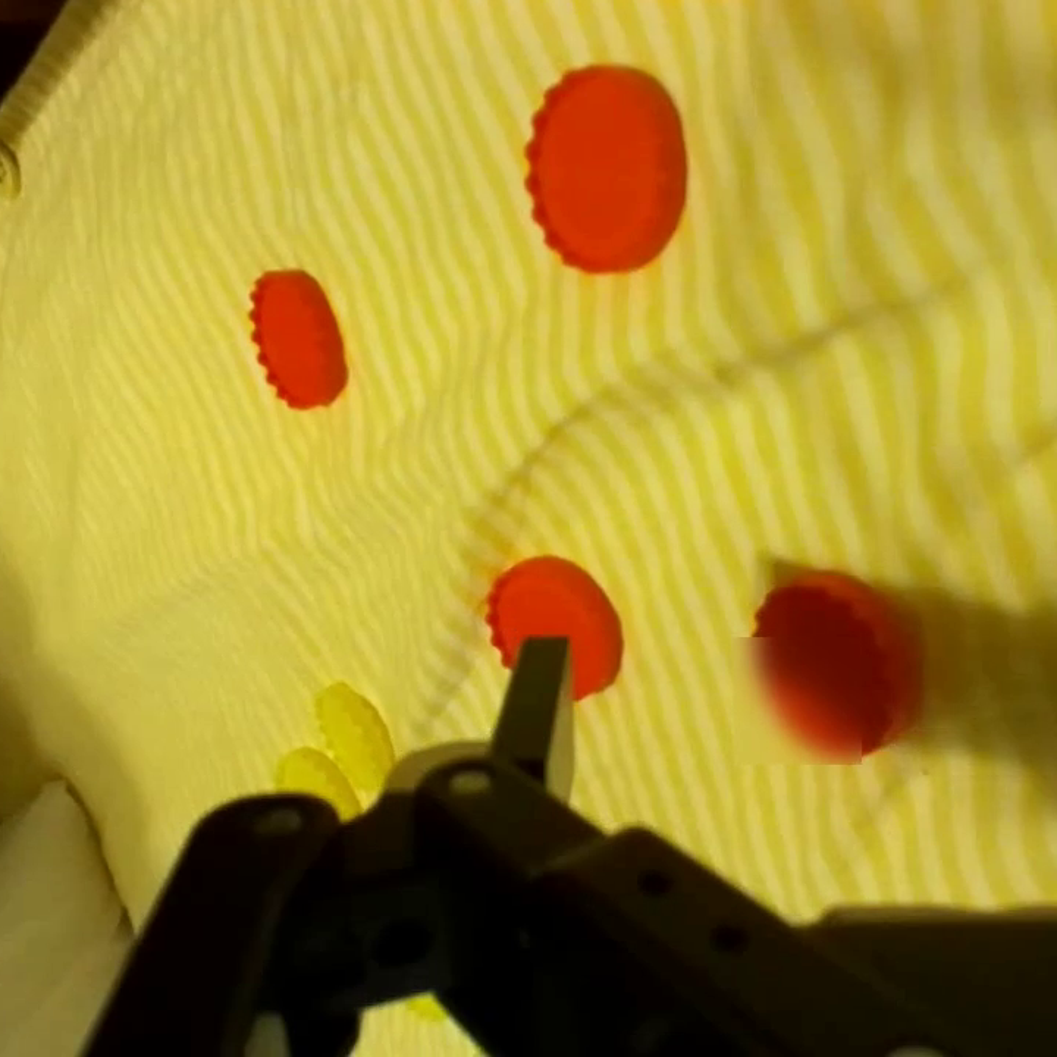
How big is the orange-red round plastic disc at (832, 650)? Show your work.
Actual size ≈ 3.2 cm
Endpoints: (797, 573), (877, 749)
Size in pixels = √((877 − 797)² + (749 − 573)²) = 193 px
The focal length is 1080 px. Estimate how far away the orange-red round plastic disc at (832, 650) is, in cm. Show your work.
Depth = focal length × actual size / size in pixels = 1080 × 3.2 / 193 = 17.9 cm
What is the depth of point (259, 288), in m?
0.259
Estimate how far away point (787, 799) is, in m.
0.200
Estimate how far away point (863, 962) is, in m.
0.089
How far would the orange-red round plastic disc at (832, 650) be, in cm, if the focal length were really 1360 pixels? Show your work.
Depth = focal length × actual size / size in pixels = 1360 × 3.2 / 193 = 22.5 cm
